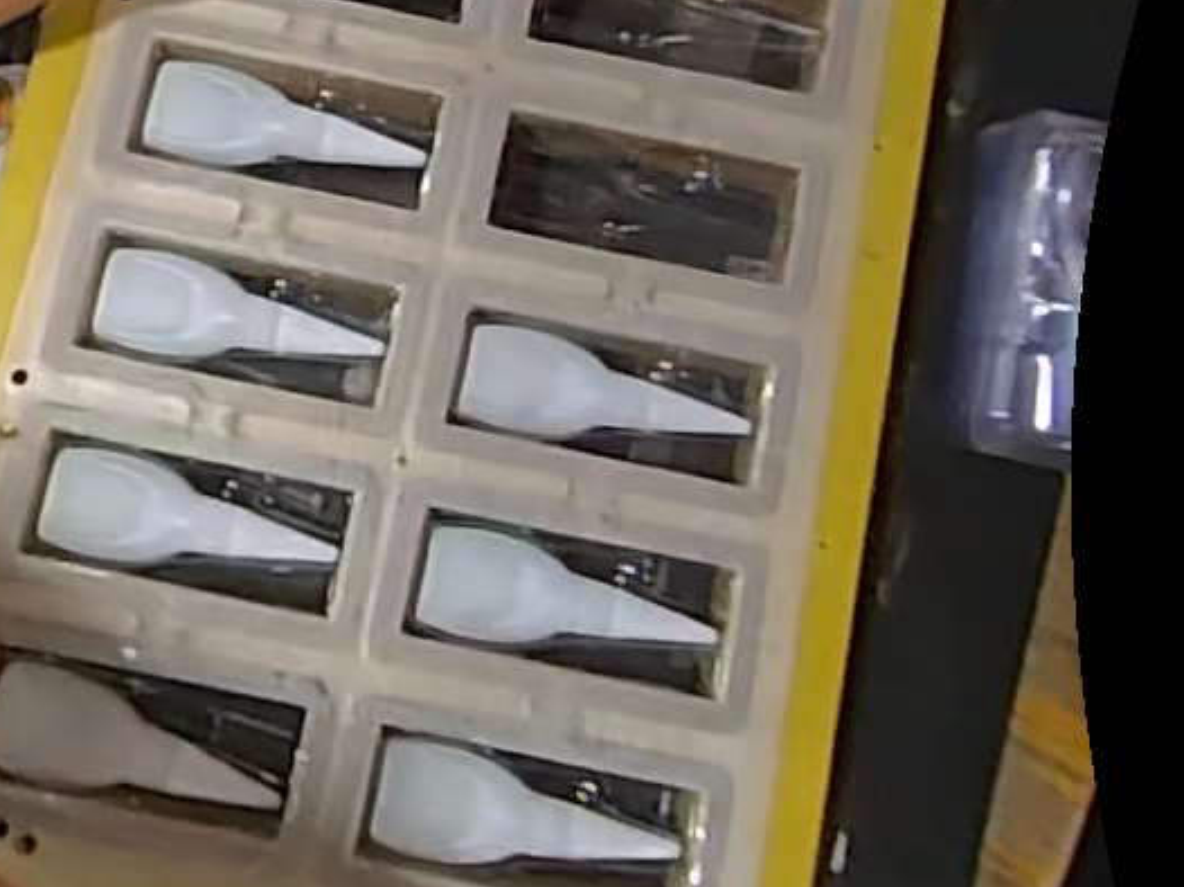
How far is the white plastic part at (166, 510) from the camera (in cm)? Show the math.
Edge pixels: (42, 493), (334, 563)
Real size ≈ 8.9 cm
Size in pixels = √((334 − 42)² + (563 − 493)²) = 300 px
Focal length ≈ 1430 px
Distance = focal length × real size ÷ size in pixels = 1430 × 8.9 ÷ 300 = 42.4 cm
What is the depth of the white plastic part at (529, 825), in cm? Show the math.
Edge pixels: (374, 790), (680, 850)
Real size ≈ 8.9 cm
Size in pixels = √((680 − 374)² + (850 − 790)²) = 312 px
Distance = focal length × real size ÷ size in pixels = 1430 × 8.9 ÷ 312 = 40.8 cm
